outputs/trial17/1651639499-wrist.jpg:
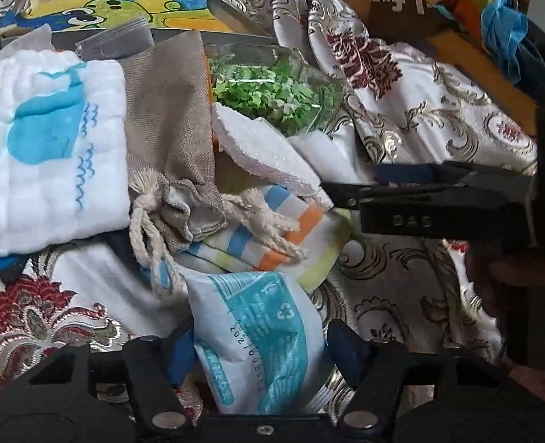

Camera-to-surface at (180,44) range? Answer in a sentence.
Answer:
The surface at (180,44) appears at a camera distance of 191 mm.
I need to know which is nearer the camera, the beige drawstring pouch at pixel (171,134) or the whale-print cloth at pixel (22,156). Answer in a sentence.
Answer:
Out of the beige drawstring pouch at pixel (171,134) and the whale-print cloth at pixel (22,156), closest to the camera is the whale-print cloth.
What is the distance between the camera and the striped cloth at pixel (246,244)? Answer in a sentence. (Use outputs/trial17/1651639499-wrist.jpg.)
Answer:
The camera depth at the striped cloth at pixel (246,244) is 181 mm.
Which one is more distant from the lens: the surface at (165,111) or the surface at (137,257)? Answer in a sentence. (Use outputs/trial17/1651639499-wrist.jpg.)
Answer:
Of the two, the surface at (165,111) and the surface at (137,257), the farther is the surface at (165,111).
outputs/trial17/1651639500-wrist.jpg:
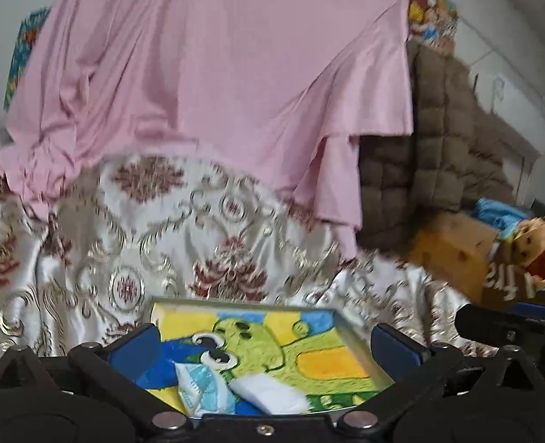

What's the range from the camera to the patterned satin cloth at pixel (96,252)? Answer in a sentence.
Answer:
From where the picture was taken, the patterned satin cloth at pixel (96,252) is about 514 mm away.
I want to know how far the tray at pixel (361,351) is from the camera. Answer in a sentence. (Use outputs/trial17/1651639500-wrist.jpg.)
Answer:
The tray at pixel (361,351) appears at a camera distance of 519 mm.
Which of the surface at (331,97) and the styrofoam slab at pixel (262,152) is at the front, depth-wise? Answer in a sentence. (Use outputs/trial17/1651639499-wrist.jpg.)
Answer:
In the depth comparison of the surface at (331,97) and the styrofoam slab at pixel (262,152), the closer one is the styrofoam slab at pixel (262,152).
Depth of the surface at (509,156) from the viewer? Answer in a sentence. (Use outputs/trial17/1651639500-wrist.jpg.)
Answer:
The surface at (509,156) lies at roughly 1737 mm from the camera.
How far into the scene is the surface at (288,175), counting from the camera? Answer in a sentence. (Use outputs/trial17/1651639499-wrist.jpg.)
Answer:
Along the camera's viewing axis, the surface at (288,175) is 200 mm out.
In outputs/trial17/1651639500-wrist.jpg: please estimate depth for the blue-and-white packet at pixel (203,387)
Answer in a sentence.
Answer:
The camera depth at the blue-and-white packet at pixel (203,387) is 333 mm.
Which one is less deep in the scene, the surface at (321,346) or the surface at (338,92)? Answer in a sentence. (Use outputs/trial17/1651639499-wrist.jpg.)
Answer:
Comparing how far the surface at (321,346) and the surface at (338,92) are from the camera, the nearer is the surface at (321,346).
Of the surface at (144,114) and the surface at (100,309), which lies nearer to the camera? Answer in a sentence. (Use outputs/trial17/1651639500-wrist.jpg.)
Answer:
Out of the surface at (144,114) and the surface at (100,309), closest to the camera is the surface at (100,309).
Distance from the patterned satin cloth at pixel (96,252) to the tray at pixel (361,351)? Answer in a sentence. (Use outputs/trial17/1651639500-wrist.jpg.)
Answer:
In the real scene, the tray at pixel (361,351) and the patterned satin cloth at pixel (96,252) are separated by 495 mm, point to point.
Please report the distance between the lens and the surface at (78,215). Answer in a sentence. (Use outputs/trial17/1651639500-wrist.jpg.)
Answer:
The distance between the camera and the surface at (78,215) comes out to 564 mm.
